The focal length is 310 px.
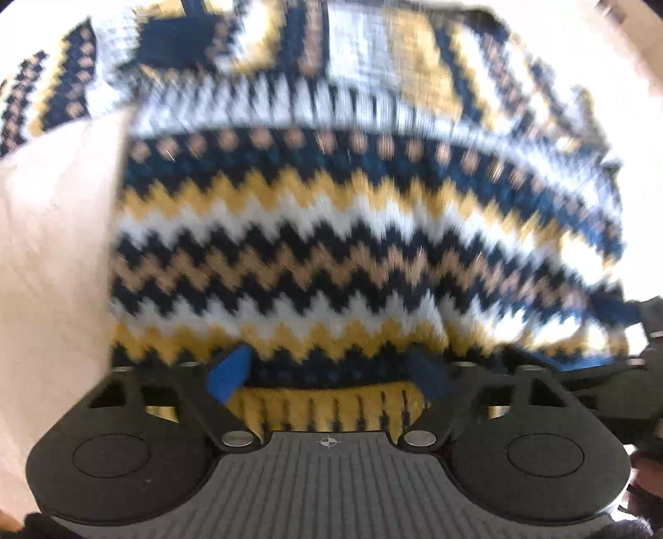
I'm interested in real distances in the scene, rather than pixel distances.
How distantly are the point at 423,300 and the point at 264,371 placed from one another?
0.273 ft

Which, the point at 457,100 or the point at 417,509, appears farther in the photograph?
the point at 457,100

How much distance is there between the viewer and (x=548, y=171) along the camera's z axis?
165 mm

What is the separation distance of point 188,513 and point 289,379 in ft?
0.329

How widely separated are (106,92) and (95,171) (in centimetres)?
6.9

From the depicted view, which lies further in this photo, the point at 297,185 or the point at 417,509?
the point at 297,185

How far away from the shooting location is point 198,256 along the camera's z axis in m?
0.133

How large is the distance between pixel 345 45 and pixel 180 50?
113mm

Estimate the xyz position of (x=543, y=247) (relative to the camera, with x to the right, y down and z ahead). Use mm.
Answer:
(133, -18, 156)

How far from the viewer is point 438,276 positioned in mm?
148

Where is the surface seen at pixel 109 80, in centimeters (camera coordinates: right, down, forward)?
(-15.5, -13.9, 14.3)

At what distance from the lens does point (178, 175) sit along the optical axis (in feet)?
0.442

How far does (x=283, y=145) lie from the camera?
0.468 feet

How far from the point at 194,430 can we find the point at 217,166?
120 millimetres

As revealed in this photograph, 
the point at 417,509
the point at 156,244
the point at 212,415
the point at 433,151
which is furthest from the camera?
the point at 433,151

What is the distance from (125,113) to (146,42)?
0.246 ft

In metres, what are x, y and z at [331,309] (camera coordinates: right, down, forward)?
(0.002, 0.015, 0.141)

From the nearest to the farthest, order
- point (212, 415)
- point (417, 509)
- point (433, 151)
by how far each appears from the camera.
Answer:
1. point (417, 509)
2. point (212, 415)
3. point (433, 151)

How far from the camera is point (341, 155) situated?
0.478ft

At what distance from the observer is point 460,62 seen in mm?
172

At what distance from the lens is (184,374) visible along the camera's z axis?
0.086m

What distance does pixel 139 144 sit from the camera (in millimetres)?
134
